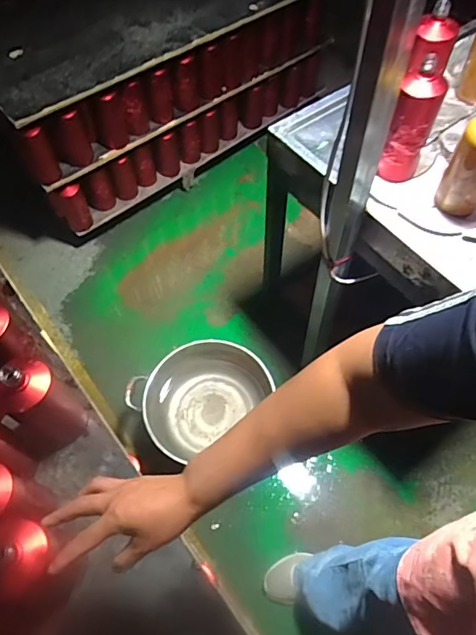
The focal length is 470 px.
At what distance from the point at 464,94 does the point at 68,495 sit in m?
1.136

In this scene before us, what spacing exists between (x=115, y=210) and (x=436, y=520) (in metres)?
1.367

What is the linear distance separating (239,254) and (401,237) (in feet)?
2.856

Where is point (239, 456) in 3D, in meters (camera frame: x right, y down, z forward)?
(0.002, 0.128, 0.434)

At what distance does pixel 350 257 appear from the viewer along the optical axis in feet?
2.982

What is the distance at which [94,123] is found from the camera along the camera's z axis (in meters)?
1.375

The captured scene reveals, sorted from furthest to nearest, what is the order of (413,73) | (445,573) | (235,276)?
(235,276) → (413,73) → (445,573)

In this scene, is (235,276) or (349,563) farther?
(235,276)

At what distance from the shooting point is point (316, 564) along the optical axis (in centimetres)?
106.4

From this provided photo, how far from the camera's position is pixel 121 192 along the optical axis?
161.9cm

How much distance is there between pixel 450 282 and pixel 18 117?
3.558 ft

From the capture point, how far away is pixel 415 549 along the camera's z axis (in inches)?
26.71

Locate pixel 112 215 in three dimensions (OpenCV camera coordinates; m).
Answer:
(-0.439, -0.358, 1.656)

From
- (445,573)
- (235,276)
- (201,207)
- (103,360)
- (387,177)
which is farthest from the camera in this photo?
(201,207)

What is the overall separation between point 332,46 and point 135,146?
102.5 cm

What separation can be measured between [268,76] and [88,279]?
0.993 metres

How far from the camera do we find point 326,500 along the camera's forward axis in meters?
1.244

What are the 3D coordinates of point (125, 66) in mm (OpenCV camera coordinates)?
(-307, -683, 1287)

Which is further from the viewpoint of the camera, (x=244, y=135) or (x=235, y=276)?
(x=244, y=135)

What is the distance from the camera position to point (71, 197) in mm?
1435

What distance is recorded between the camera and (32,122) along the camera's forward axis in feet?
3.990

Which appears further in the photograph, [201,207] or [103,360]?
[201,207]

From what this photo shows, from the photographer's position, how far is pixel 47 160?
138.2 cm
